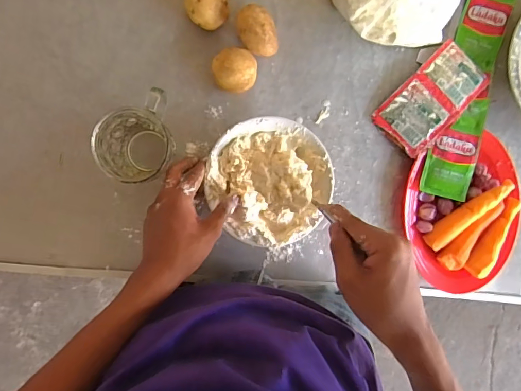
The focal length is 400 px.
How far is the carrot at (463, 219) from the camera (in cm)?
54.5
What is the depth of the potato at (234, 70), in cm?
49.9
